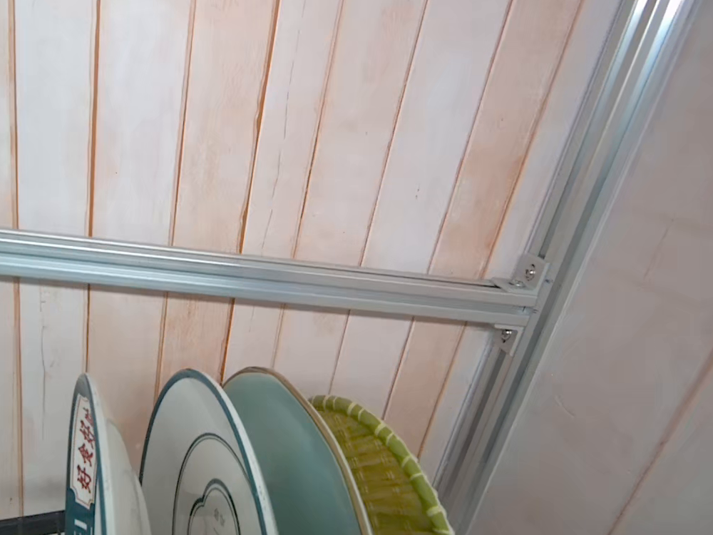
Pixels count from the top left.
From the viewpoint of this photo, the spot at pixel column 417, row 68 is 446mm away.
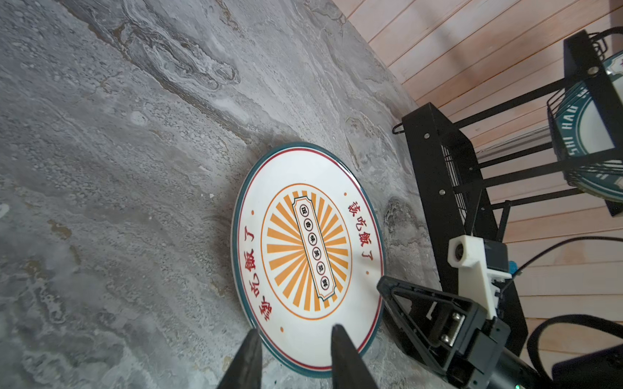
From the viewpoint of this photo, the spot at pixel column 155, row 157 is 168mm away.
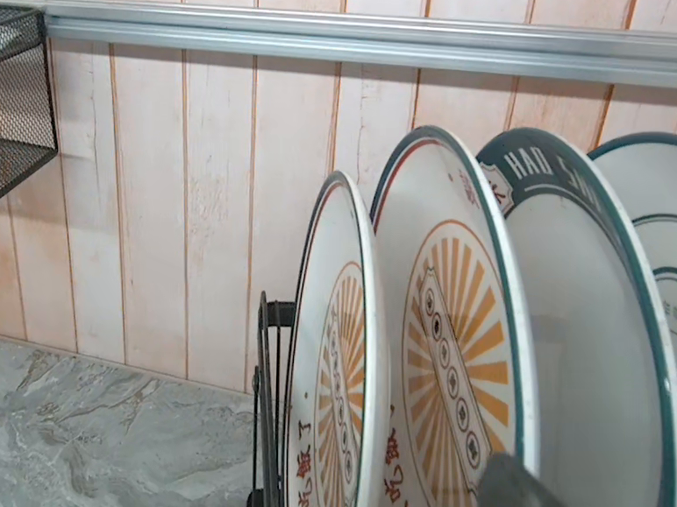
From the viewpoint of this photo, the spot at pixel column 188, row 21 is 448mm away.
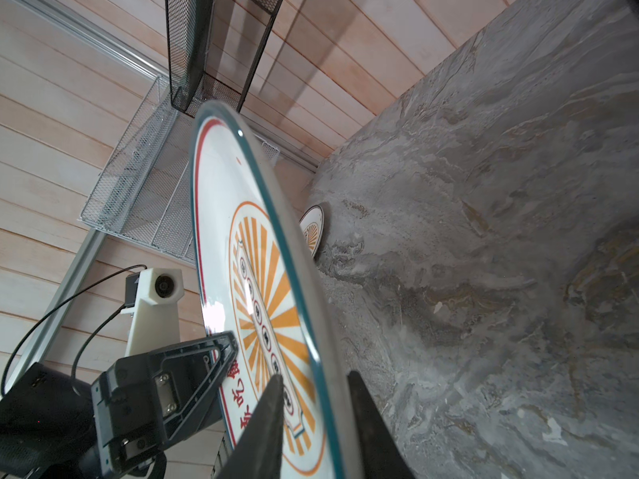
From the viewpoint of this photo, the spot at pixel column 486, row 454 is 201mm away.
